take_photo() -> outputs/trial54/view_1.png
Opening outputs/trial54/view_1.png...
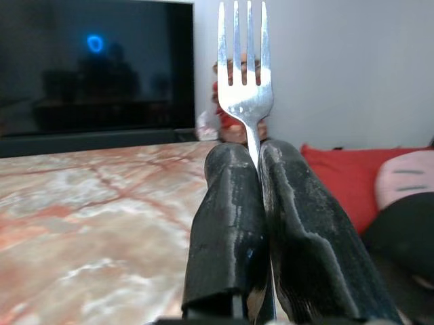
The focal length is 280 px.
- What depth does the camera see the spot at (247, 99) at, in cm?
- ~11.5 cm
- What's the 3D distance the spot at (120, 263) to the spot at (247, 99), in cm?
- ~31.9 cm
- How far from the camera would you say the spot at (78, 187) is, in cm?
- ~56.2 cm
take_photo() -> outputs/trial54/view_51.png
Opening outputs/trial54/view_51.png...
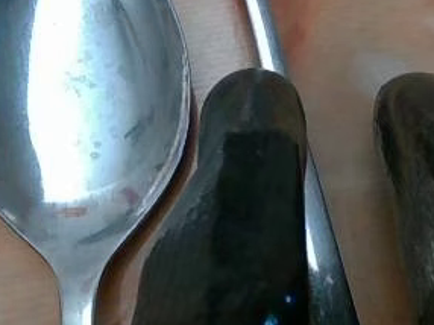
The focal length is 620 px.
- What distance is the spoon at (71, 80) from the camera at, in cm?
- ~10.6 cm
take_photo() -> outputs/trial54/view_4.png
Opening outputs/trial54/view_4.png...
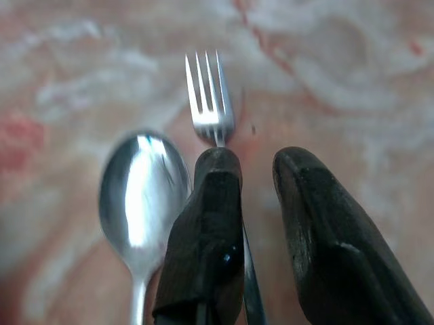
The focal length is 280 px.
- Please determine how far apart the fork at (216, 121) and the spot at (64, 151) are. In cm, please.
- ~8.3 cm
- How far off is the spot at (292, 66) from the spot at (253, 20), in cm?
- ~5.7 cm
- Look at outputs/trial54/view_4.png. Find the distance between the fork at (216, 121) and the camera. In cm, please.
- ~14.3 cm
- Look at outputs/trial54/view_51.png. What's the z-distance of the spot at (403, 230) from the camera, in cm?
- ~7.5 cm
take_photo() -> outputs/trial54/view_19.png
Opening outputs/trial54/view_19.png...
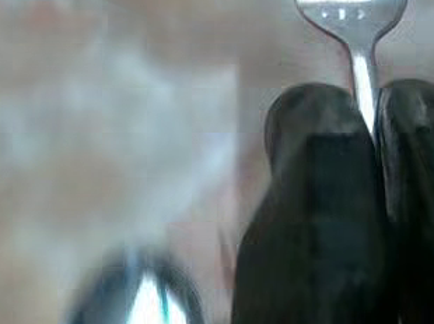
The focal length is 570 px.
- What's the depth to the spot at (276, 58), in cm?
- ~23.0 cm
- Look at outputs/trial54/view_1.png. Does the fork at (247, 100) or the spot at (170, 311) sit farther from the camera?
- the spot at (170, 311)
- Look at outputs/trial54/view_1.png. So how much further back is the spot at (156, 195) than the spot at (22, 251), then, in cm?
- ~15.5 cm
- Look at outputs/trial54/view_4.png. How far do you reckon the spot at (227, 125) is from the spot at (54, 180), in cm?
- ~9.2 cm
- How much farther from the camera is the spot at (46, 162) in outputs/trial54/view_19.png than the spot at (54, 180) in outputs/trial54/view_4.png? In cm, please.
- 6.5 cm
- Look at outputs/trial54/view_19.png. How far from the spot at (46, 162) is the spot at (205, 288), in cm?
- ~7.0 cm
